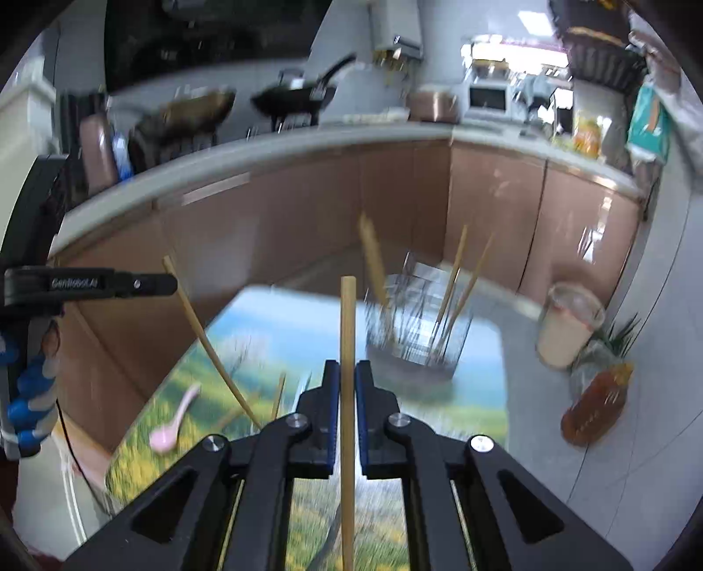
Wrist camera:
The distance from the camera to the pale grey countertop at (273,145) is 534mm.
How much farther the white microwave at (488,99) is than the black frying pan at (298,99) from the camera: 418mm.
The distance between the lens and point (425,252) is 1222mm.
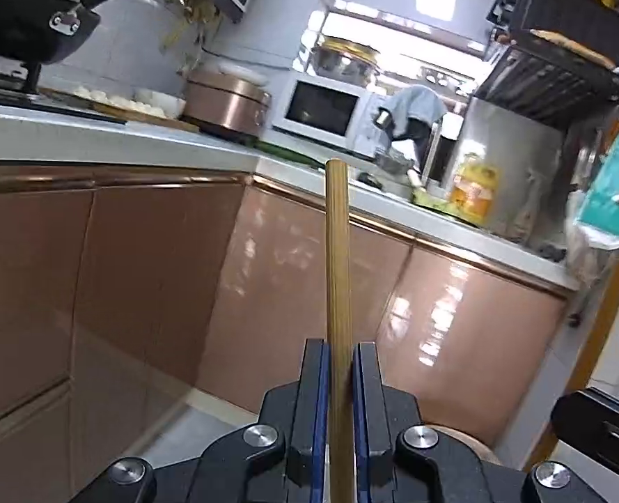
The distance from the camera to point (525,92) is 1173mm.
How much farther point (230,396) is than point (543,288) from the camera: 252mm.
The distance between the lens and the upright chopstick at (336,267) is 132mm.
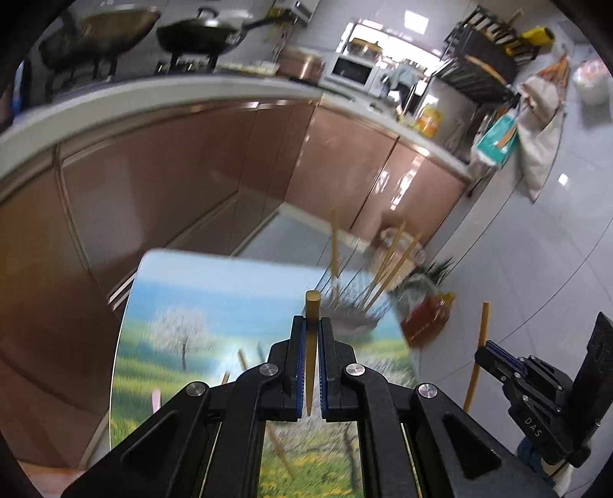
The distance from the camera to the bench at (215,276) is 457mm.
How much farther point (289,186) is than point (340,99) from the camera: 400mm.
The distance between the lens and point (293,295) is 496mm.
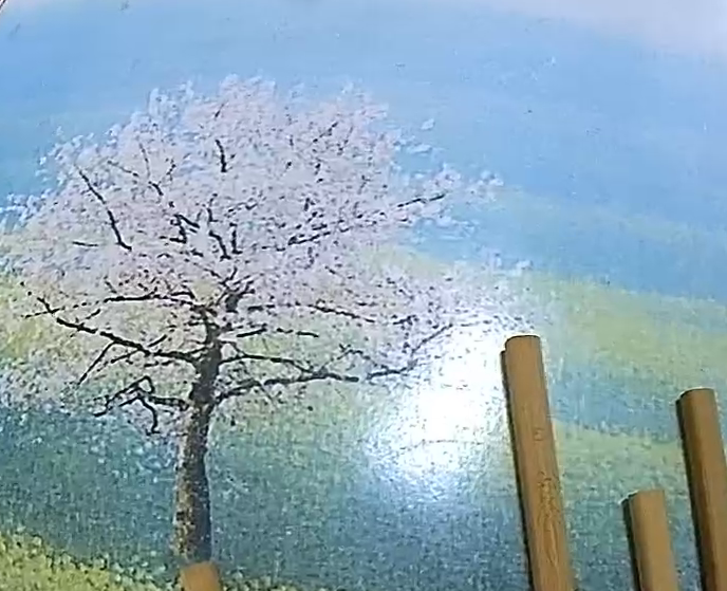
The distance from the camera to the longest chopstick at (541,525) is 121mm.
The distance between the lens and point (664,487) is 124mm.
